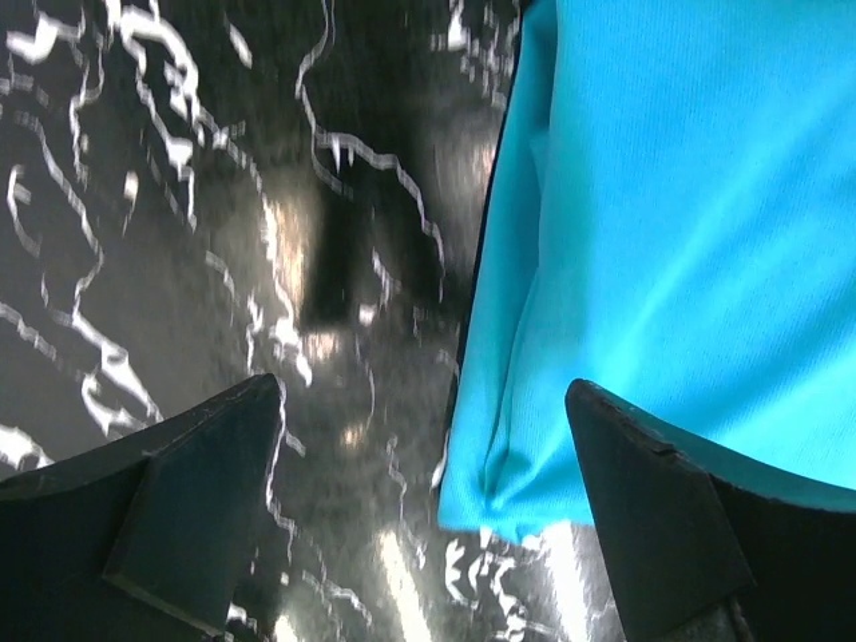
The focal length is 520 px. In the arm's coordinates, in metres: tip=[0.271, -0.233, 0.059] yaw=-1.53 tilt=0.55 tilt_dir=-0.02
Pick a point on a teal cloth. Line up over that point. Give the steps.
Teal cloth: at (670, 250)
Going straight down, the gripper lands at: (420, 336)
Offset right in the picture ≈ 0.071 m
Offset up in the picture ≈ 0.039 m
Picture right, in the arm's axes = (cos(yaw), sin(yaw)) = (cos(-1.53), sin(-1.53)) = (0.041, -0.999)
Picture up, in the arm's axes = (-sin(yaw), cos(yaw)) = (0.999, 0.041)
Move = offset right × picture right + offset up × picture up = 0.071 × (0.041, -0.999) + 0.039 × (0.999, 0.041) = (0.042, -0.069) m
Goal = tip + move = (0.271, -0.233) + (0.042, -0.069) = (0.313, -0.302) m
Distance to move = √(0.042² + (-0.069)²) = 0.081 m
Lined up already (within 0.02 m)? 0.081 ≥ 0.02, so no
